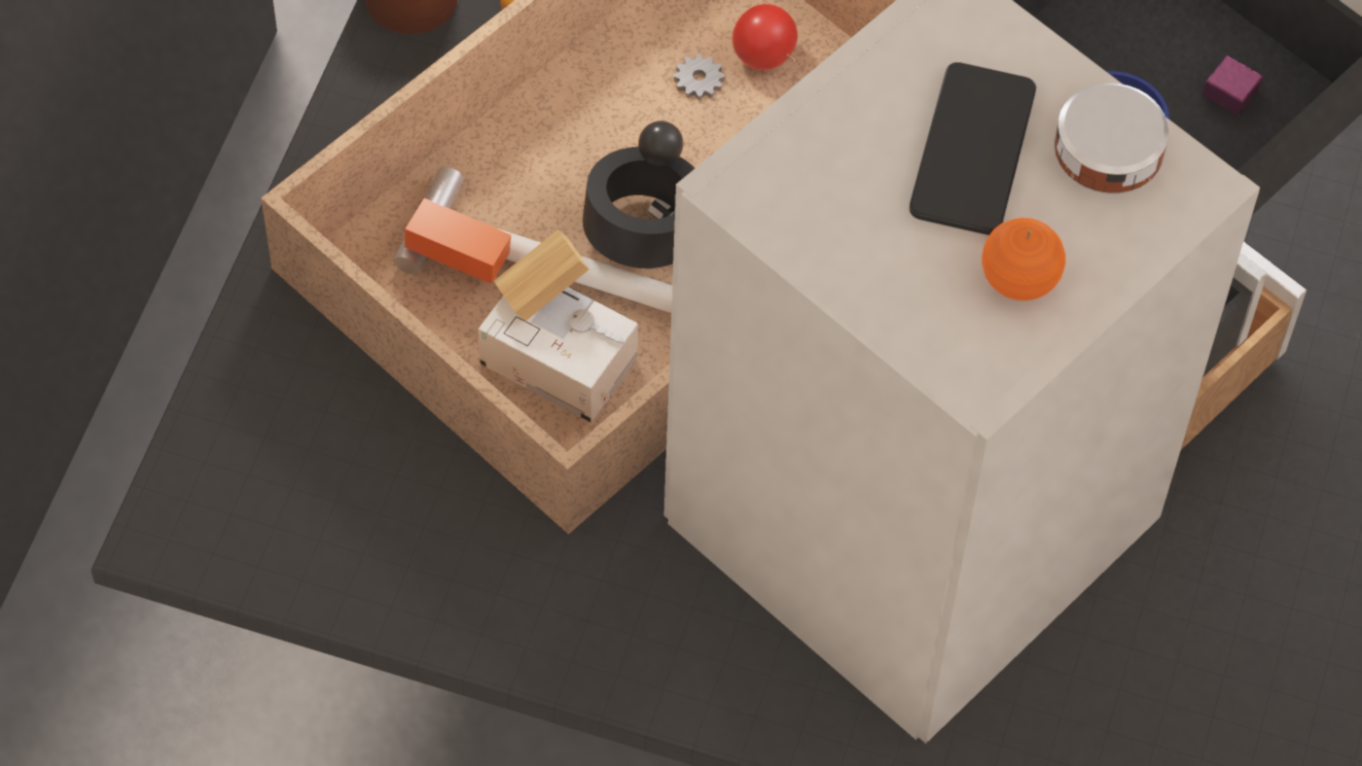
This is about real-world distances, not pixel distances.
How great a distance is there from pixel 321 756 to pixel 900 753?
34.59 inches

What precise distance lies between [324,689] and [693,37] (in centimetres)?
84.2

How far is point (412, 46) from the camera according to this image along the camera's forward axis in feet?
10.88

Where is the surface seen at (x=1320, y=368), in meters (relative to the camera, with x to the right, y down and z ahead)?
(0.599, -0.013, 3.148)

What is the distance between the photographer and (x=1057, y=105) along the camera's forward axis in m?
2.64

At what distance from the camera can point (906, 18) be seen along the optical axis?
267.9 centimetres

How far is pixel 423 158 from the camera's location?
3238 mm

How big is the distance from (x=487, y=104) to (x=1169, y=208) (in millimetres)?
889

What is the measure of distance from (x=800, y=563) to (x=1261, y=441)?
49.8 cm

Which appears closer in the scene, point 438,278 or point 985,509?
point 985,509

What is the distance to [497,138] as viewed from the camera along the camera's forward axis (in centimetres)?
325.8

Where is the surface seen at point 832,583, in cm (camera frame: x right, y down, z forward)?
(12.9, 17.1, 285.9)

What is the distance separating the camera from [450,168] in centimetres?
320.7

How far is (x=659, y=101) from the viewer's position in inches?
129.31

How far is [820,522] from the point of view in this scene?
2.79 m

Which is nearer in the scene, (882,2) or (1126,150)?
(1126,150)

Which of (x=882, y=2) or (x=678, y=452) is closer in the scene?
(x=678, y=452)
